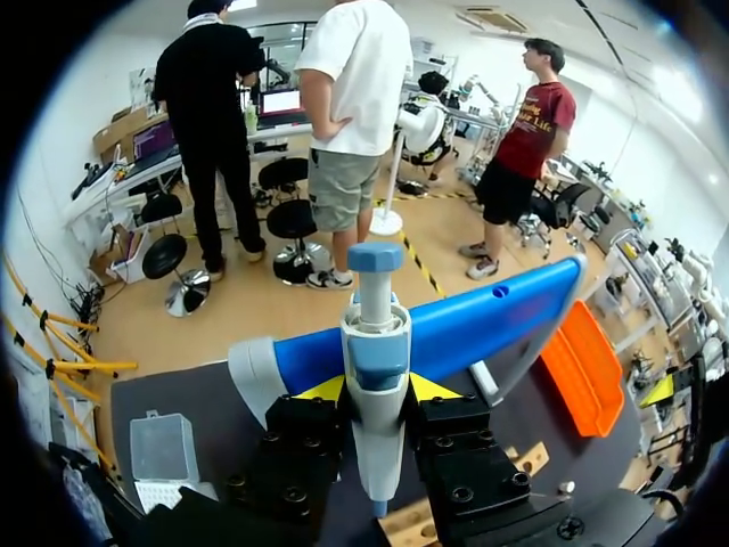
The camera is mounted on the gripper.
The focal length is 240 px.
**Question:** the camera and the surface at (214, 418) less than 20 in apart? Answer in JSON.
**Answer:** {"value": true}

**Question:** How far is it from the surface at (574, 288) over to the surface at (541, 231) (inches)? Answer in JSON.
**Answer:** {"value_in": 101.2}

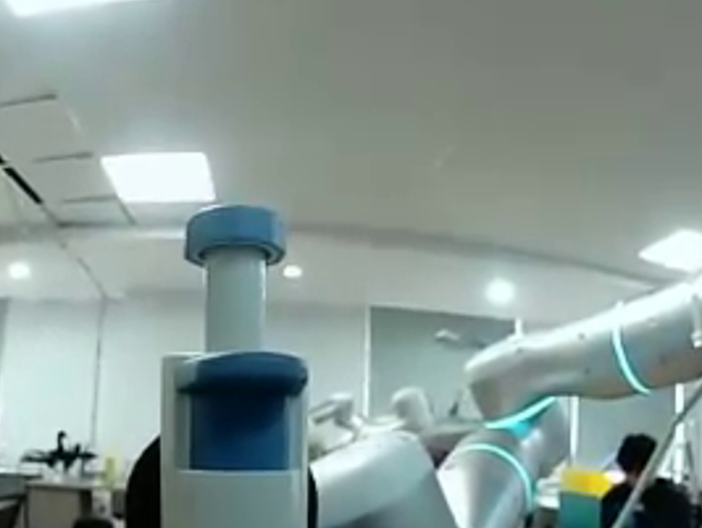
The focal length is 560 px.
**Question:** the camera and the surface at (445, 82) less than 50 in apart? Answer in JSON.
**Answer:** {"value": false}

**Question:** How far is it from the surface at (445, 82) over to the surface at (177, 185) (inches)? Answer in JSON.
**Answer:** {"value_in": 66.9}

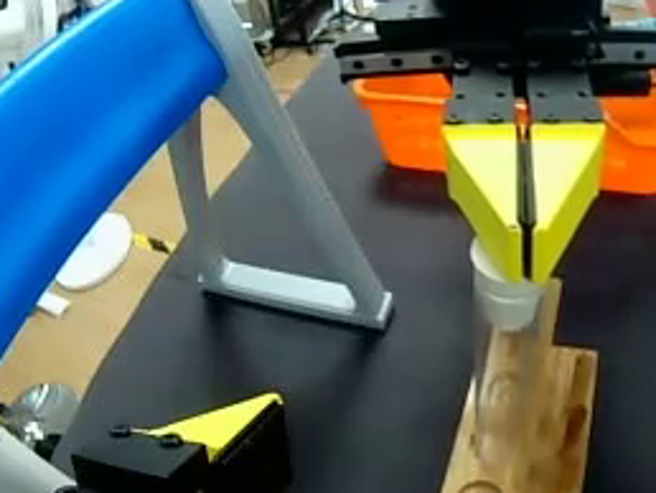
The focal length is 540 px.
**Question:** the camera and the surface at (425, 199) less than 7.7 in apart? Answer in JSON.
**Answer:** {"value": false}

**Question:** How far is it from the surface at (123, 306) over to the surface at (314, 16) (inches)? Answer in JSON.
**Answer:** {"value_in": 73.1}

